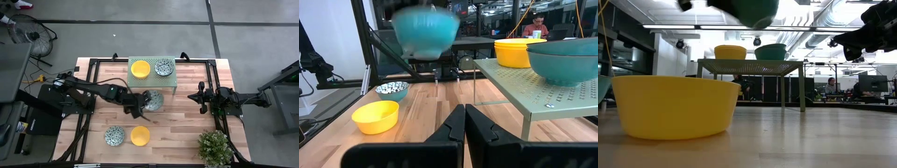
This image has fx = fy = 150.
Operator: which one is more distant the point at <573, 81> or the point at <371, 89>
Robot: point at <371, 89>
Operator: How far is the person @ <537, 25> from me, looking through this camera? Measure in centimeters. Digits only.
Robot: 294.8
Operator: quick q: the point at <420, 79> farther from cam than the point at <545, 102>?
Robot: yes
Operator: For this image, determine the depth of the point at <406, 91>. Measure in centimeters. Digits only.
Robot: 55.8
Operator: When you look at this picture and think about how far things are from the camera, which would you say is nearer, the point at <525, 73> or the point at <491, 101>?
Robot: point at <525, 73>
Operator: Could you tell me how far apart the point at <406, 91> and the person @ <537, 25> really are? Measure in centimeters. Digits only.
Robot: 325.0
